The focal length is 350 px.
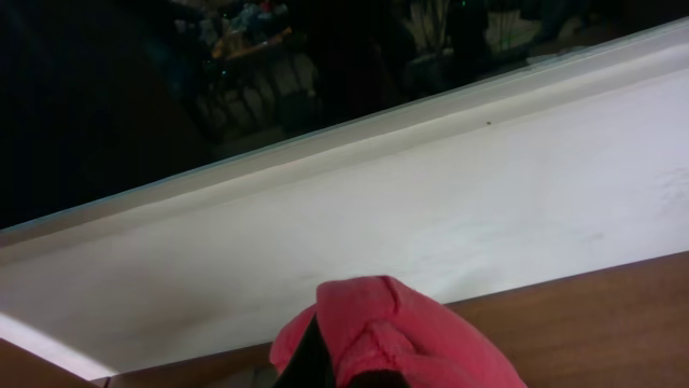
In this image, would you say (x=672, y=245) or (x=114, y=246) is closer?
(x=114, y=246)

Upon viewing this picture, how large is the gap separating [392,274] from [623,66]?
0.406 metres

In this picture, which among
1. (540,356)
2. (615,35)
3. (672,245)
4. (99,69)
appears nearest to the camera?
(615,35)

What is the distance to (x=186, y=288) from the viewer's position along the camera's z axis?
56.3cm

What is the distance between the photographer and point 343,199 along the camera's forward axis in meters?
0.463

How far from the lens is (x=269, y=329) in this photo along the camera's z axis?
663 millimetres

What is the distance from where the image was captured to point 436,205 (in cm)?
48.0

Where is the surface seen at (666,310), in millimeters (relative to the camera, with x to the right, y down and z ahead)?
(492, 178, 531)

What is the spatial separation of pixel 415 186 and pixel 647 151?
0.985ft

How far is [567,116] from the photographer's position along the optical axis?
0.402 meters

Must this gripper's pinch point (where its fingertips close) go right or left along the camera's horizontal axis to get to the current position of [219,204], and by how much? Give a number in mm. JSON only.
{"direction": "left", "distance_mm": 164}

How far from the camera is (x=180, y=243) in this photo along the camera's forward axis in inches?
19.43

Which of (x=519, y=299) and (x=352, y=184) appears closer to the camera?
(x=352, y=184)

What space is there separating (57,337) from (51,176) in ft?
1.034

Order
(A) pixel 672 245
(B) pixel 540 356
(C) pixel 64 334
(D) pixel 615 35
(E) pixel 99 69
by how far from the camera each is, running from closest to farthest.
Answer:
1. (D) pixel 615 35
2. (E) pixel 99 69
3. (B) pixel 540 356
4. (A) pixel 672 245
5. (C) pixel 64 334

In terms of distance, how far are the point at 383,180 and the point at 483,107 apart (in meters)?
0.145

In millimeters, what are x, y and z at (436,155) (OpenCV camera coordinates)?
(110, -47, 425)

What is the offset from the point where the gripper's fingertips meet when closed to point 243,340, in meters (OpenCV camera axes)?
(-0.198, 0.250, 0.584)

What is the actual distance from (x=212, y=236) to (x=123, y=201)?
127mm

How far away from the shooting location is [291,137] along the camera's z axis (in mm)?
458

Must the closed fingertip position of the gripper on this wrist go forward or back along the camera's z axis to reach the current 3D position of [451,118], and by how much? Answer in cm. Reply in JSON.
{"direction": "forward", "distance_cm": 30.9}

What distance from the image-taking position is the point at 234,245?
19.87 inches

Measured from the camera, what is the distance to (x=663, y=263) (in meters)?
0.582

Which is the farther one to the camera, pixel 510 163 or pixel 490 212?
pixel 490 212

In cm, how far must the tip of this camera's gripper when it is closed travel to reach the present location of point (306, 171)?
34.5

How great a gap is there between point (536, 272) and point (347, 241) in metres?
0.344

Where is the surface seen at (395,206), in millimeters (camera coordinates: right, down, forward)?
(67, 16, 476)
